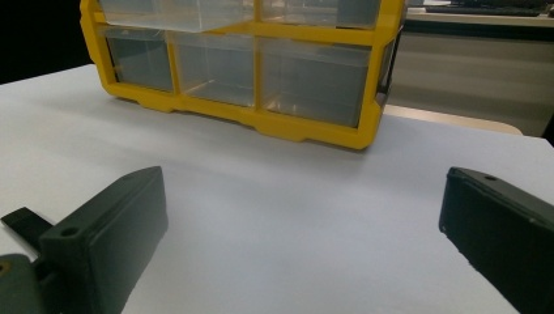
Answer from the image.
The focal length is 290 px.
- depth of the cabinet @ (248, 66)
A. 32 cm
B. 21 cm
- A
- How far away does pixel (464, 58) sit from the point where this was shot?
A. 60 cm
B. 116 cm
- B
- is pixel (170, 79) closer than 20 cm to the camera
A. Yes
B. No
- B
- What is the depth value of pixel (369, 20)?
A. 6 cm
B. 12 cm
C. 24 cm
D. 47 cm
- C
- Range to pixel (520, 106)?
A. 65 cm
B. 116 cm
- B
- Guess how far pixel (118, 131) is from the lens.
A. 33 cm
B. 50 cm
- A
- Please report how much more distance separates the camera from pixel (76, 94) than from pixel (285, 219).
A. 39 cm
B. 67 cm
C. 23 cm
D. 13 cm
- C
